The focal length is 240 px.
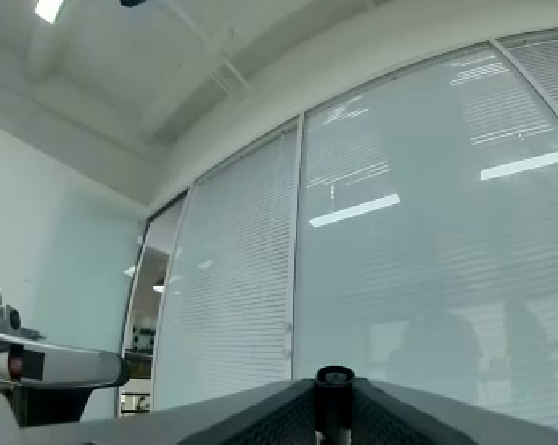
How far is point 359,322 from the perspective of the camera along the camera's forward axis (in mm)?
659

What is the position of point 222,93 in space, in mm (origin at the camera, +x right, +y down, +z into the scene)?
(-618, -1347, 2505)

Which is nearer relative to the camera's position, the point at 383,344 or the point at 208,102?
the point at 383,344

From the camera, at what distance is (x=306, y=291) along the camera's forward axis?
2.752 feet

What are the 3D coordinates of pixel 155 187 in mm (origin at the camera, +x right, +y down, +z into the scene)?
(-1423, -425, 2777)

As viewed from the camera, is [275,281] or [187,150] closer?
[275,281]

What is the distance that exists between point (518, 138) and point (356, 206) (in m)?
0.620

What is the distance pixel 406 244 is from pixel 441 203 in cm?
17.8

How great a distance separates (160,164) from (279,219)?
8.009 feet

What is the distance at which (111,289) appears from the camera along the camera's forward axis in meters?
2.047

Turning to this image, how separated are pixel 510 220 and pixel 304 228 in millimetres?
724

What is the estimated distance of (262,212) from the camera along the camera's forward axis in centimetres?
121.4

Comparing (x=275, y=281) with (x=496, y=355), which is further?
(x=275, y=281)

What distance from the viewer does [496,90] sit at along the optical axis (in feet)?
2.203

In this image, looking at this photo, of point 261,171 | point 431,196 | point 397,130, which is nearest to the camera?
point 431,196

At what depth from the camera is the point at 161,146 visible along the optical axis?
3.018m

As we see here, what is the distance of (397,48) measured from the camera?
45.60 inches

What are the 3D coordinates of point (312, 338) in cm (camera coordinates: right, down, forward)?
(10.2, 38.2, 73.8)

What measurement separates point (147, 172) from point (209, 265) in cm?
205.4

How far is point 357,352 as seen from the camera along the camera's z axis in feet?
2.029

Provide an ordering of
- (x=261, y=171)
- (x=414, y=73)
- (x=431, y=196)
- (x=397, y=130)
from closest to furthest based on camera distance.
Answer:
1. (x=431, y=196)
2. (x=397, y=130)
3. (x=414, y=73)
4. (x=261, y=171)

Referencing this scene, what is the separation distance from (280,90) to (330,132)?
0.825m

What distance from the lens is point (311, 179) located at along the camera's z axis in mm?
1094
